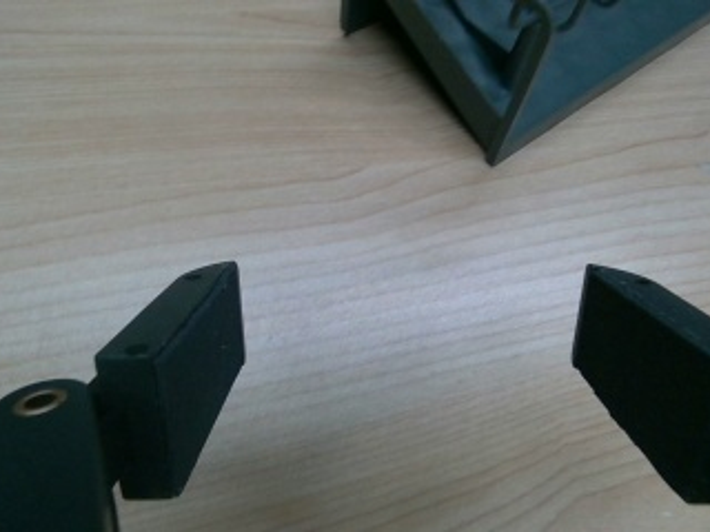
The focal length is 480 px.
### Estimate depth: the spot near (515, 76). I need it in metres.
Maybe 0.17 m.

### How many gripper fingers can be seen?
Two gripper fingers can be seen.

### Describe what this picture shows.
A robot gripper's dark fingers are above a pale wood-grain surface, with part of a dark tray-like object at the top right.

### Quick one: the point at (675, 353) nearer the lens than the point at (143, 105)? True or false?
true

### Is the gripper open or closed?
The gripper is open.

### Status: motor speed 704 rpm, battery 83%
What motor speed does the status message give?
The motor speed is 704 rpm.

